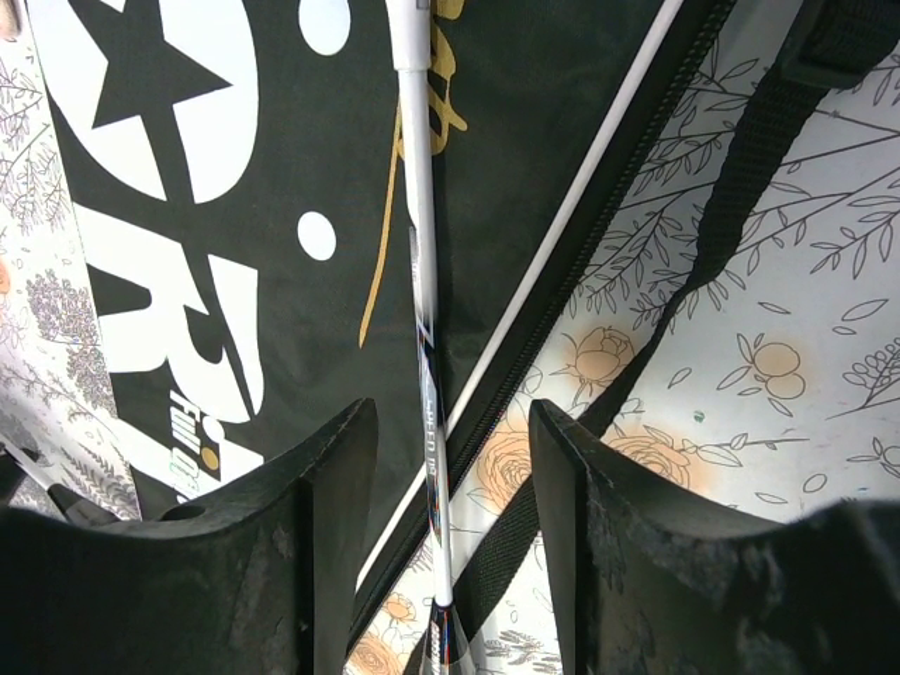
> How far must I push the gripper forward so the fingertips line up with the black woven strap seen at (838, 38) in cm? Digits only.
2.5
> Lateral shift needed to align the end effector with the black woven strap seen at (838, 38) in cm?
7.2 to the right
